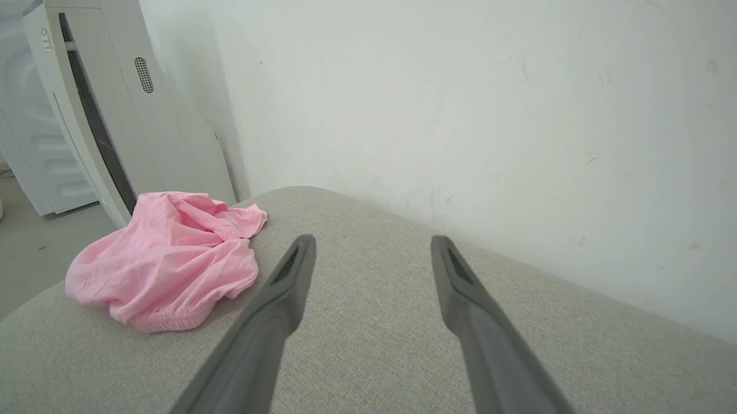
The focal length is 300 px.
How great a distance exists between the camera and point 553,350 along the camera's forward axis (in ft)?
0.865

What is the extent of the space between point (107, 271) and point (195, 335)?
0.336 feet

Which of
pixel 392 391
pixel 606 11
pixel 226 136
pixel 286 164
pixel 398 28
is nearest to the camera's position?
pixel 392 391

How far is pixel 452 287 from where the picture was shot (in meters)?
0.084

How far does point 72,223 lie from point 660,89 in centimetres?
175.8

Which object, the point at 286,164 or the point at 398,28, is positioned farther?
the point at 286,164

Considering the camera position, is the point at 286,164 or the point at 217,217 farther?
the point at 286,164

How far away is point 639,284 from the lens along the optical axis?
1.389 ft

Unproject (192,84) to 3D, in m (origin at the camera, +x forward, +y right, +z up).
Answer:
(1.037, -0.610, 0.426)

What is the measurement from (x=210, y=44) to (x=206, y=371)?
3.464 ft

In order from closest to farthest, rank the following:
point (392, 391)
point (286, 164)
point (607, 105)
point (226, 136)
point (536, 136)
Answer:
1. point (392, 391)
2. point (607, 105)
3. point (536, 136)
4. point (286, 164)
5. point (226, 136)

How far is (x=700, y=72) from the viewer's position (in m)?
0.302

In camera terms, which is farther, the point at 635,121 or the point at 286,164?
the point at 286,164

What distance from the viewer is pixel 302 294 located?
8.9 cm

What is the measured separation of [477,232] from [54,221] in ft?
5.290

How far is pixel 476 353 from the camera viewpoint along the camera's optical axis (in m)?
0.070

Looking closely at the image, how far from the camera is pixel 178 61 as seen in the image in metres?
1.042

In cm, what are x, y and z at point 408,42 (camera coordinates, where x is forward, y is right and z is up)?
(50.5, 6.8, 28.1)

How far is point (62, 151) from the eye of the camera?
1.131 m

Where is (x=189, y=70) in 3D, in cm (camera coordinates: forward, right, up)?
(101.3, -60.7, 46.3)

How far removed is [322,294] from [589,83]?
0.422 metres

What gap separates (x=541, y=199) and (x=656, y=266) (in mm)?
177

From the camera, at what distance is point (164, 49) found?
1069 millimetres
